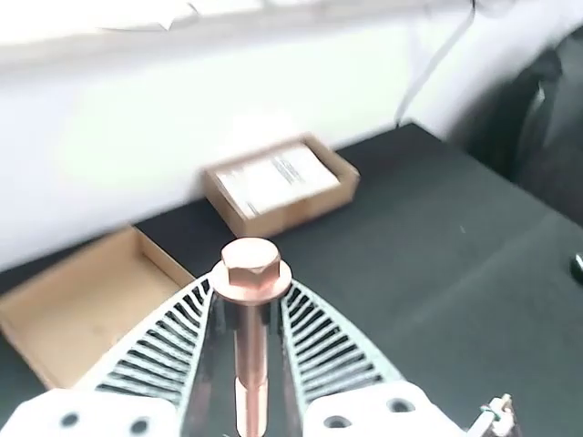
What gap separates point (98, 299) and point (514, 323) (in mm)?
529

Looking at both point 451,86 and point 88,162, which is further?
point 451,86

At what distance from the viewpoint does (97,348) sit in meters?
0.447

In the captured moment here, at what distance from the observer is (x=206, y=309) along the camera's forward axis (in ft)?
0.368

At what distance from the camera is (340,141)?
824mm

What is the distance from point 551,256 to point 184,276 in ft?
1.913

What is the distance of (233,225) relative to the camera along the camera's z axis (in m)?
0.617

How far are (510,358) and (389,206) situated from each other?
0.289 meters

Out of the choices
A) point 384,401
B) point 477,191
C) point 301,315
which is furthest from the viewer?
point 477,191

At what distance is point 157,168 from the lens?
0.593 m

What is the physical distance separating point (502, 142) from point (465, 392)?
2.533ft

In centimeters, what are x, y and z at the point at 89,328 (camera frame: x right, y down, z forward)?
(-21.8, 12.7, 46.4)

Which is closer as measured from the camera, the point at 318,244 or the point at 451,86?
the point at 318,244

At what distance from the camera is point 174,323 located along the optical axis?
0.105 m

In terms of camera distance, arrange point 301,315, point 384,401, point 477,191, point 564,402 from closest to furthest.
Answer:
1. point 384,401
2. point 301,315
3. point 564,402
4. point 477,191

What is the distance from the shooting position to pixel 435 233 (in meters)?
0.664

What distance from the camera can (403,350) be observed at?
491 millimetres

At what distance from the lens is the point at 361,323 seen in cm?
51.2

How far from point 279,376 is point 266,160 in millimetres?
358

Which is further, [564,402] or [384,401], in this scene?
[564,402]

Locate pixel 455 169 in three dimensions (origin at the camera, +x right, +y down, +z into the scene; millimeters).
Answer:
(342, -89, 837)

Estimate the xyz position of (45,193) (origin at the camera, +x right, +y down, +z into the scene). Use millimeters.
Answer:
(-295, -25, 513)

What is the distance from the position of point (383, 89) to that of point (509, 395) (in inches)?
22.68
